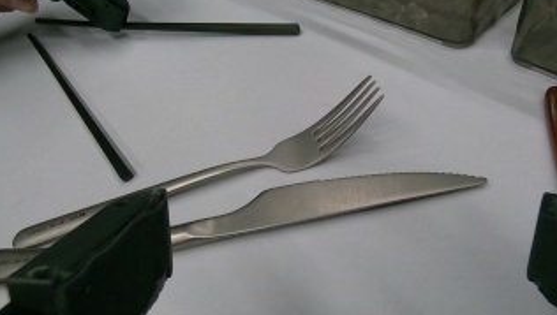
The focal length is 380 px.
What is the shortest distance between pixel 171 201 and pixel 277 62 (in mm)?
113

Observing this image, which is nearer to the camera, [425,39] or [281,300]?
[281,300]

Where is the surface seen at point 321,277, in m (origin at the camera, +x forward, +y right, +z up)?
(0.148, 0.017, -0.047)

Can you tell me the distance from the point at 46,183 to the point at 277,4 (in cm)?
20.0

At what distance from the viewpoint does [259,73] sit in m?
0.25

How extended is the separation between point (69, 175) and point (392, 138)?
181 millimetres

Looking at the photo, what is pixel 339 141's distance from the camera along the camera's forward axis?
7.32 inches

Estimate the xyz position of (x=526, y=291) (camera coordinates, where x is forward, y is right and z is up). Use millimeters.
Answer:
(124, 86, -46)

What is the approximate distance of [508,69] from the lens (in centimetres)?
19.5

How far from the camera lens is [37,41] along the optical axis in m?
0.36

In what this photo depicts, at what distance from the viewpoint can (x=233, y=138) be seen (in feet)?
0.70

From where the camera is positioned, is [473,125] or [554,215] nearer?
[554,215]

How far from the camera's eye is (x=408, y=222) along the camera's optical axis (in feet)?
0.50

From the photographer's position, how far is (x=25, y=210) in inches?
8.57

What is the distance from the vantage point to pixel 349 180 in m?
0.17

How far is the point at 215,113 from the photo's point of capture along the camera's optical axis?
23.1cm

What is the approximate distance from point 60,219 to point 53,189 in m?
0.03

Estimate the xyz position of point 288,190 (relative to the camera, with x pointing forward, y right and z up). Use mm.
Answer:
(175, 5, -15)

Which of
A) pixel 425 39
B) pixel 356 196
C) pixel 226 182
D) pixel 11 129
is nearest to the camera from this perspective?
pixel 356 196

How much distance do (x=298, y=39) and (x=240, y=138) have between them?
92 mm

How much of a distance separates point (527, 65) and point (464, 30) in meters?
0.04

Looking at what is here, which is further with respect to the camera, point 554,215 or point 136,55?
point 136,55

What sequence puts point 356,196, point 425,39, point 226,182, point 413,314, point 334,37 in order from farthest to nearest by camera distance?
point 334,37
point 425,39
point 226,182
point 356,196
point 413,314
